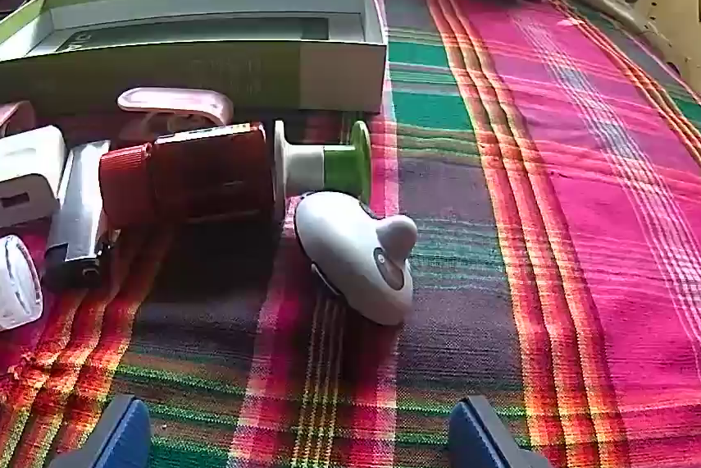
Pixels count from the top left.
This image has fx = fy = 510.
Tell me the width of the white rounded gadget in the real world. Approximately 3 cm.
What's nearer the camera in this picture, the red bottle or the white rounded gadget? The white rounded gadget is closer to the camera.
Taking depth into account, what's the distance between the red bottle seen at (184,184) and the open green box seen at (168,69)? roughly 9 cm
